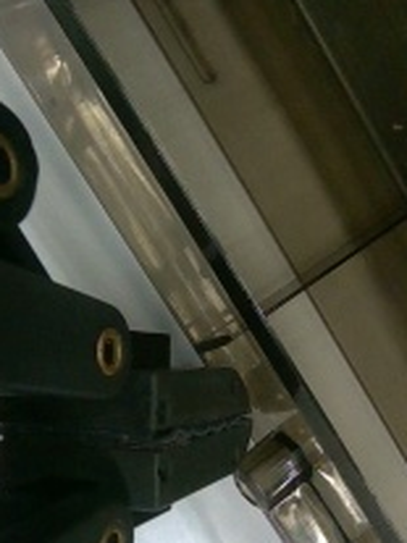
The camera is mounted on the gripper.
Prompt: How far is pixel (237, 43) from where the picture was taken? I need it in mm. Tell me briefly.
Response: Along the camera's viewing axis, pixel (237, 43) is 130mm out.

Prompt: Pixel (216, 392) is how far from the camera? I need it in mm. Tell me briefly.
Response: Pixel (216, 392) lies at roughly 84mm from the camera.

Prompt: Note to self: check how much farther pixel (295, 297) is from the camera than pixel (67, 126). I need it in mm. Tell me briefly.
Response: Depth-wise, pixel (295, 297) exceeds pixel (67, 126) by 28mm.

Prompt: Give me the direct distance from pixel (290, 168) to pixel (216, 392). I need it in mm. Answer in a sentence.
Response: In the real scene, pixel (290, 168) and pixel (216, 392) are separated by 61mm, point to point.

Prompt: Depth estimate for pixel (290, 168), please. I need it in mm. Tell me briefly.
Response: The depth at pixel (290, 168) is 127mm.

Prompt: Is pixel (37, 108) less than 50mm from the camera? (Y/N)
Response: N

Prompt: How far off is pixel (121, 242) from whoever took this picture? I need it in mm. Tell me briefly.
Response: Pixel (121, 242) lies at roughly 107mm from the camera.

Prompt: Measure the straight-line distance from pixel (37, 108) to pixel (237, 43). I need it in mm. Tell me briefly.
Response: Between pixel (37, 108) and pixel (237, 43), the distance is 52mm.

